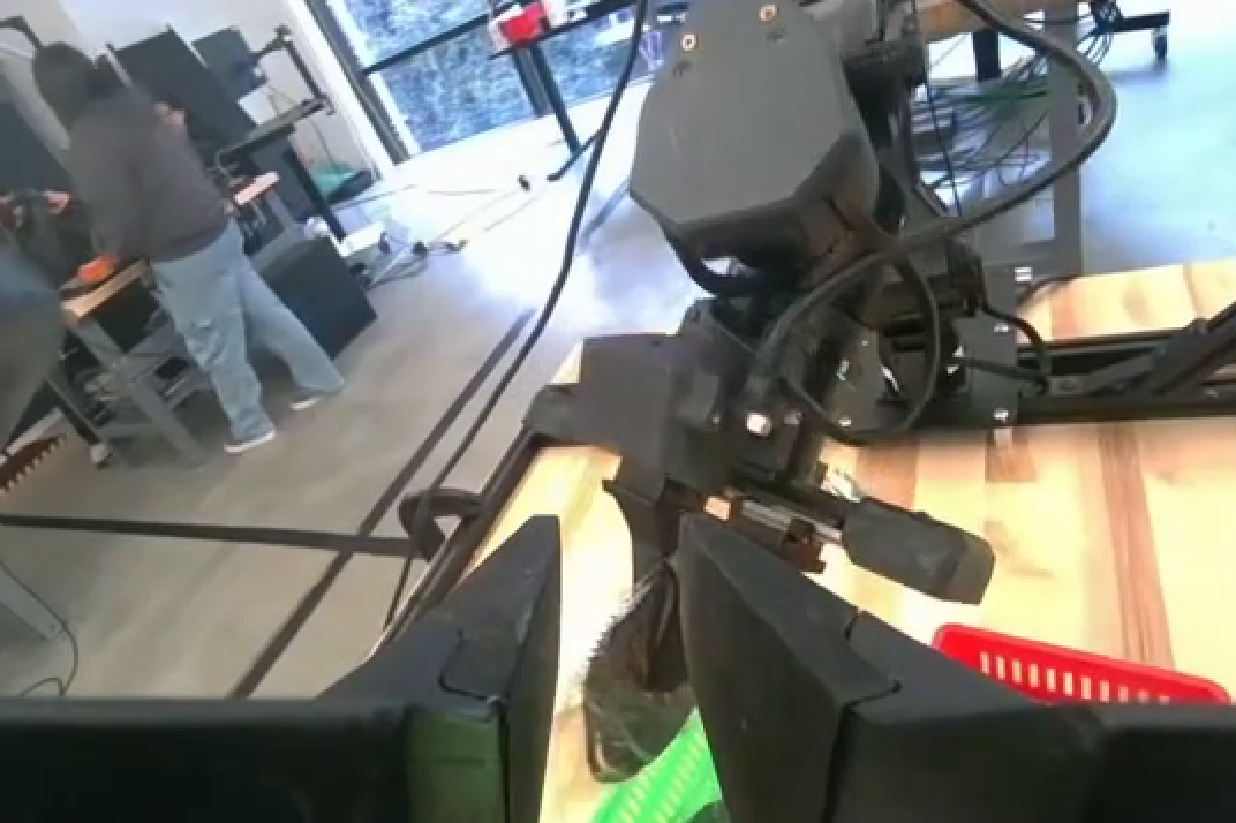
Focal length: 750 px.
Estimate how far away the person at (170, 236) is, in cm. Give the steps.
True size ~ 43.7 cm
Edges: (131, 260), (229, 200)
Size in pixels = sqrt((229 - 131)**2 + (260 - 200)**2) = 115 px
Distance from the camera = focal length * true size / size in pixels = 750 * 43.7 / 115 = 285.0 cm
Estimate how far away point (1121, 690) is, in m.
0.332
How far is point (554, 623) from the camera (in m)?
0.084
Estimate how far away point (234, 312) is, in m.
3.032
